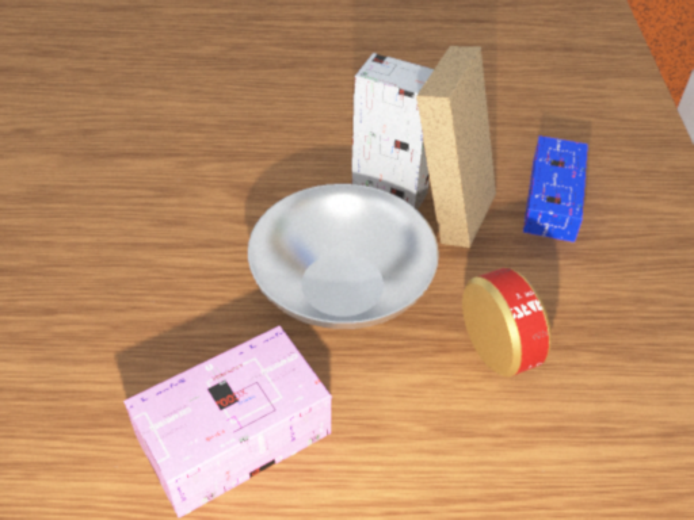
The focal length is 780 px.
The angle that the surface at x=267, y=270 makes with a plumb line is 43°.
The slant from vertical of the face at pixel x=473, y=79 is 14°.
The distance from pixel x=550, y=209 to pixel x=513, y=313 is 7 inches.
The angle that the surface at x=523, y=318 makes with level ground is 35°.
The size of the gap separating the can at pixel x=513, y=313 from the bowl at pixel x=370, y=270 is 1 inch.
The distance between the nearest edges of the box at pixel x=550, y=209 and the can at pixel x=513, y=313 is 4 inches.
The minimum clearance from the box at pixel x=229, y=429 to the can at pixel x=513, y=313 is 6 inches.
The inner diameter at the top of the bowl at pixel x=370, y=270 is 6 inches.
